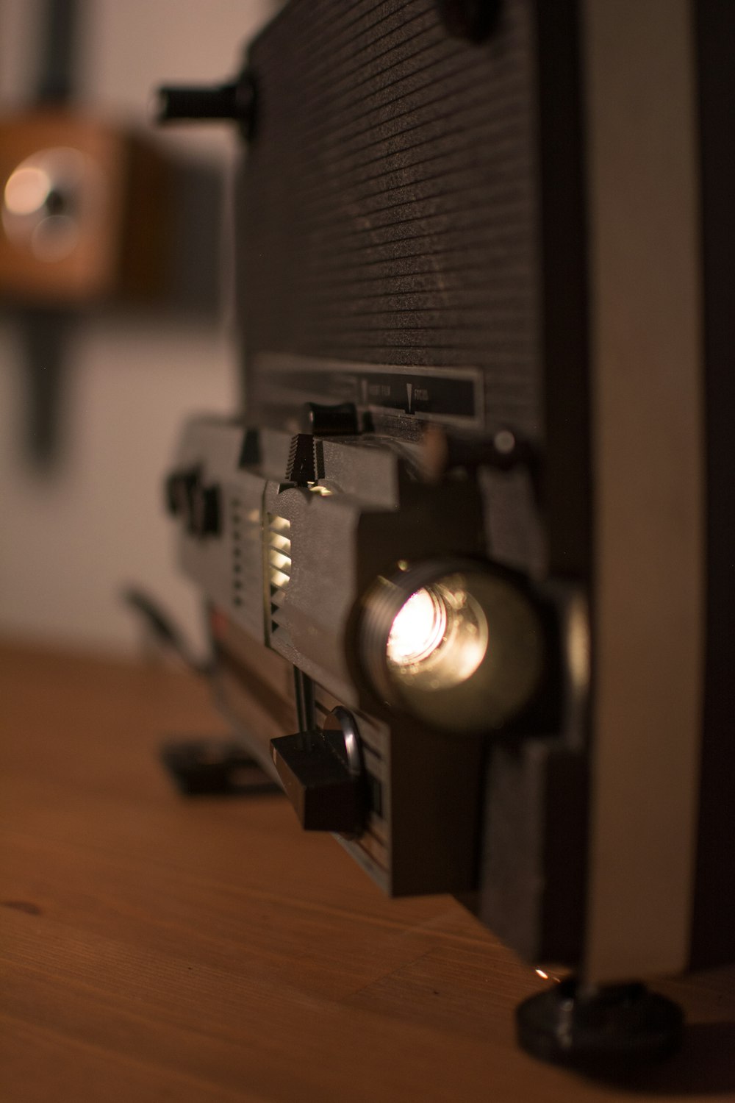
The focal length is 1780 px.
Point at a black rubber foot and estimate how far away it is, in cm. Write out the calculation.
Pixel: (600, 1026)
Opposite edges: (516, 1023), (681, 1028)
Span in pixels = √((681 - 516)² + (1028 - 1023)²) = 165 px
Actual span ≈ 3.2 cm
Distance from the camera = focal length · actual span / span in pixels = 1780 · 3.2 / 165 = 34.5 cm
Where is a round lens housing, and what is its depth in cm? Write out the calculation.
Pixel: (452, 644)
Opposite edges: (366, 607), (538, 682)
Span in pixels = √((538 - 366)² + (682 - 607)²) = 188 px
Actual span ≈ 3.4 cm
Distance from the camera = focal length · actual span / span in pixels = 1780 · 3.4 / 188 = 32.2 cm
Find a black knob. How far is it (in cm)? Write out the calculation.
Pixel: (324, 776)
Opposite edges: (314, 732), (339, 832)
Span in pixels = √((339 - 314)² + (832 - 732)²) = 103 px
Actual span ≈ 2.1 cm
Distance from the camera = focal length · actual span / span in pixels = 1780 · 2.1 / 103 = 36.3 cm
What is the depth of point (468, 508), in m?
0.340
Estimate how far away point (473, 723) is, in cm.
32.6
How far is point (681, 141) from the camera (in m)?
0.322
